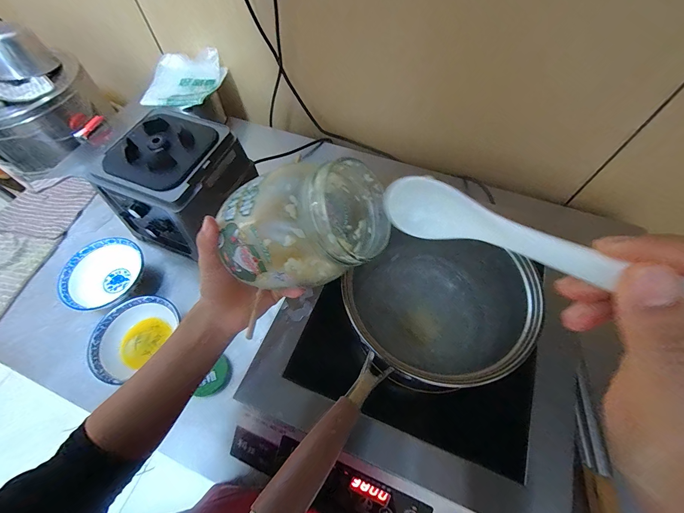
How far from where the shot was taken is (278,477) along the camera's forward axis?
0.695ft

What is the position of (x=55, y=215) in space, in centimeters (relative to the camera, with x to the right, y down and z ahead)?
(-70.5, -10.1, 73.6)

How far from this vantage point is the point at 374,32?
758mm

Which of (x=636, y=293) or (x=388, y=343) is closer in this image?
(x=636, y=293)

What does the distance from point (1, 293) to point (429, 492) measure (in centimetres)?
91.5

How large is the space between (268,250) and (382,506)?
0.385 meters

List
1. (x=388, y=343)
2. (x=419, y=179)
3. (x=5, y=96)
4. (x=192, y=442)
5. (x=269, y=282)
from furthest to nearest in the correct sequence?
1. (x=5, y=96)
2. (x=192, y=442)
3. (x=388, y=343)
4. (x=269, y=282)
5. (x=419, y=179)

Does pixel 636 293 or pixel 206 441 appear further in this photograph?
pixel 206 441

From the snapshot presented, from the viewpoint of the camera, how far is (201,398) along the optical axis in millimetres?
542

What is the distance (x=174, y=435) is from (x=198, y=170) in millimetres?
470

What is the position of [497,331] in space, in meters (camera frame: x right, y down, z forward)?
(0.199, 0.096, 0.384)

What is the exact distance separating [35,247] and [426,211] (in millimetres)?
909

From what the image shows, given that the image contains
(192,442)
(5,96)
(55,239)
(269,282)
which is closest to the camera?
(269,282)

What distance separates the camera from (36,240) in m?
0.700

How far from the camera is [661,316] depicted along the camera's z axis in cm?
9.8

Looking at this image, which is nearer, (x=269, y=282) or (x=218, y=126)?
(x=269, y=282)

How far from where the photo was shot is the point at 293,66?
798 millimetres

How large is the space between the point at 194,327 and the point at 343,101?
81.0 centimetres

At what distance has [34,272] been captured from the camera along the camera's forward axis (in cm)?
66.3

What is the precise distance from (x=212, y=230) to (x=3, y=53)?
107.0 cm

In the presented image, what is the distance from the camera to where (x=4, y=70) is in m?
0.801

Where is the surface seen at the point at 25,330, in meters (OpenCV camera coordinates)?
(-0.642, 0.150, 0.609)

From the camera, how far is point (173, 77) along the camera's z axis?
80.7cm
